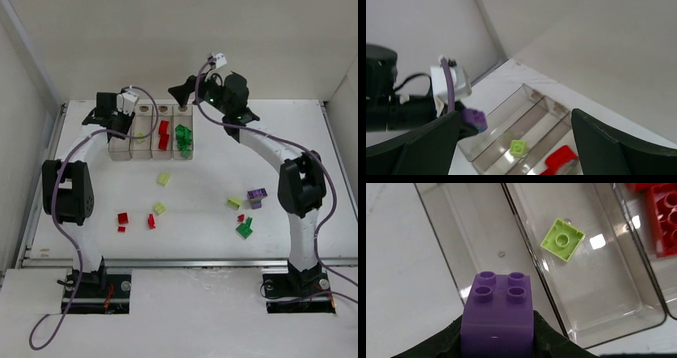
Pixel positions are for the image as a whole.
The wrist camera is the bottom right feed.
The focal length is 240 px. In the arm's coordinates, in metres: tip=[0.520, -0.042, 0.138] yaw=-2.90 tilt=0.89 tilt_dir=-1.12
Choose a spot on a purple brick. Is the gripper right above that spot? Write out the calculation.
Purple brick: pixel (495, 322)
Where the gripper would land: (531, 300)
Gap right in the picture ~ 0.012 m (as if seen from straight overhead; perspective puts the point's pixel left of the landing spot)
Gap up in the picture ~ 0.003 m
Picture right, in the arm's axes = (cos(yaw), sin(yaw)) = (cos(-2.90), sin(-2.90)) = (-0.971, -0.239)
Picture up, in the arm's axes = (-sin(yaw), cos(yaw)) = (0.239, -0.971)
Move = gap right * picture right + gap up * picture up = 0.012 * (-0.971, -0.239) + 0.003 * (0.239, -0.971) = (-0.011, -0.006) m
Target = tip + move = (0.520, -0.042) + (-0.011, -0.006) = (0.509, -0.048) m
Distance to move = sqrt((-0.011)**2 + (-0.006)**2) = 0.013 m
Lined up (within 0.02 m)? 0.013 < 0.02, so yes
